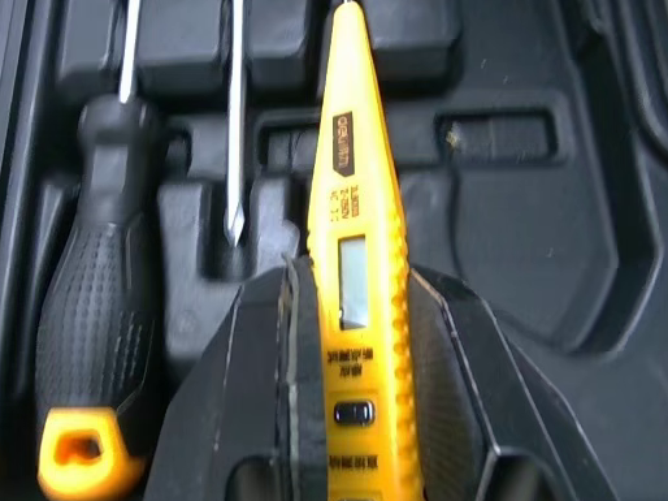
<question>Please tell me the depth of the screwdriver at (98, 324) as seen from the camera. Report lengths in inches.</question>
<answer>About 4.5 inches.</answer>
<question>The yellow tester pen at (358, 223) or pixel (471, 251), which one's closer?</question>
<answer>The yellow tester pen at (358, 223).</answer>
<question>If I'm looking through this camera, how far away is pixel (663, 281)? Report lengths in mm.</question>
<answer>About 116 millimetres.</answer>
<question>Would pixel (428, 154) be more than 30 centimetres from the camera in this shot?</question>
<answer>Nope.</answer>
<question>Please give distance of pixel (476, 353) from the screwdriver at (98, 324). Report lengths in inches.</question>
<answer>About 3.4 inches.</answer>
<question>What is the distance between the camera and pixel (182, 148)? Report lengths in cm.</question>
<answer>About 13.7 centimetres.</answer>
